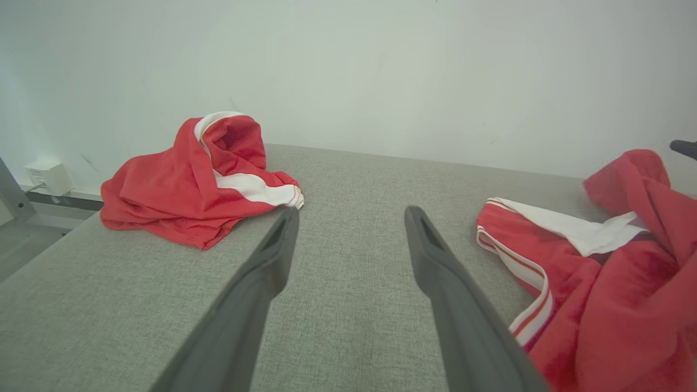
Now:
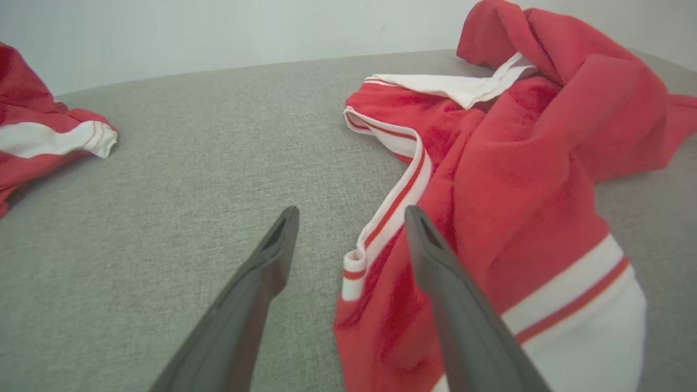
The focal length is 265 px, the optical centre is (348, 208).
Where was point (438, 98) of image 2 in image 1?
[556, 236]
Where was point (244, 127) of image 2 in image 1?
[392, 217]
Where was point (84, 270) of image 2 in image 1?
[286, 298]
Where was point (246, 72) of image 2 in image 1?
[387, 164]
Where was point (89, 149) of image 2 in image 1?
[289, 206]
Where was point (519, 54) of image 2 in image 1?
[634, 214]
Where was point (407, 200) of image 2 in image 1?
[532, 324]
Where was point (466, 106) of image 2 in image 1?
[584, 254]
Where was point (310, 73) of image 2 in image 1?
[438, 178]
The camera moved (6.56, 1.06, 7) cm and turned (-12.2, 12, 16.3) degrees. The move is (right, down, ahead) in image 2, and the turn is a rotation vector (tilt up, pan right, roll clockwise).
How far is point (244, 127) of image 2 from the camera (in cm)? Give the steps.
Same point in image 1: (392, 217)
Lens distortion: small
With the camera's turn undone = (392, 217) rotated by (12.2, -12, -16.3) degrees = (330, 156)
Parallax in x = 330 - 244 = 86 px
Pixels from centre = 330 - 348 = -18 px
Depth = (focal length * move right - pixels from centre * move ahead) / parallax = (265 * 6.56 - (-18) * 7) / 86 = (1738.4 - (-126)) / 86 = 1864.4 / 86 = 21.7 cm
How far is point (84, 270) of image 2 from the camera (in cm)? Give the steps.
Same point in image 1: (286, 298)
Lens distortion: too large to triangulate
Depth ≈ 13.5 cm
